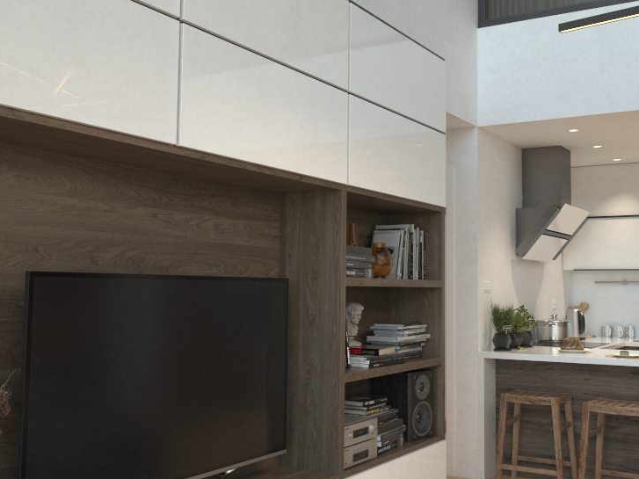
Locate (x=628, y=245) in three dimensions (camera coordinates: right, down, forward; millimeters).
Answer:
(2718, 55, 6743)

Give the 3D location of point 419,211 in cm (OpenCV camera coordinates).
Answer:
(52, -15, 403)

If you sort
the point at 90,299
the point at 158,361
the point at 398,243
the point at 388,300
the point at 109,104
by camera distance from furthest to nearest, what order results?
the point at 388,300, the point at 398,243, the point at 158,361, the point at 90,299, the point at 109,104

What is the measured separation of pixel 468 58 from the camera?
5273 mm

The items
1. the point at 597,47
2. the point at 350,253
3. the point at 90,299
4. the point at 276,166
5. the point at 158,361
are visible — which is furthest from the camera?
the point at 597,47

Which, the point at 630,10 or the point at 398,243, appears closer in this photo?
the point at 630,10

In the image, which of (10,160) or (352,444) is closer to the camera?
(10,160)

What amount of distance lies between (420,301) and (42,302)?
229 cm

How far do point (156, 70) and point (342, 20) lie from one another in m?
1.14

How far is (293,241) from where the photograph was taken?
131 inches

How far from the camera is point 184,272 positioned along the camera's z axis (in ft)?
9.39

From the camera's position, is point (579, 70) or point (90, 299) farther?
point (579, 70)

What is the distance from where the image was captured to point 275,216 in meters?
3.34

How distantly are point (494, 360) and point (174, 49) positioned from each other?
3.75 m

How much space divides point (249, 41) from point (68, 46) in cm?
78

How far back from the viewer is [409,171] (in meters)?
3.68

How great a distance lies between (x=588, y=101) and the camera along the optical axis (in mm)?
4956

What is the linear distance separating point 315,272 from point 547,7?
302 centimetres

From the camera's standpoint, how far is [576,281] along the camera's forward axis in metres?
7.29

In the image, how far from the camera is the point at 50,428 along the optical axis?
2.21 metres

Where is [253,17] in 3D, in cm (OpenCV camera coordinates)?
(-23, -77, 270)

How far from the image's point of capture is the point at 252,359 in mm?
2967

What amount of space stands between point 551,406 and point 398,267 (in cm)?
206
